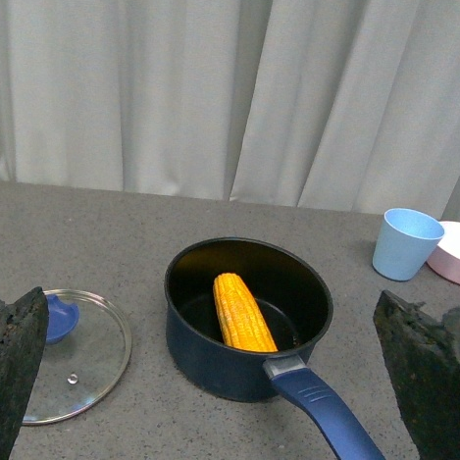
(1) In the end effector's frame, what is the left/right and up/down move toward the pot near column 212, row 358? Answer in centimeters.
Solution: Right: 2.6 centimeters and down: 20.8 centimeters.
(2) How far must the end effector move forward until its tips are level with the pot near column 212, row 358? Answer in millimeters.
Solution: 167 millimeters.
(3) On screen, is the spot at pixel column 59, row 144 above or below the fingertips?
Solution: Above.
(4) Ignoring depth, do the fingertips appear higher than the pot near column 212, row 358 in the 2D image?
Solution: Yes.
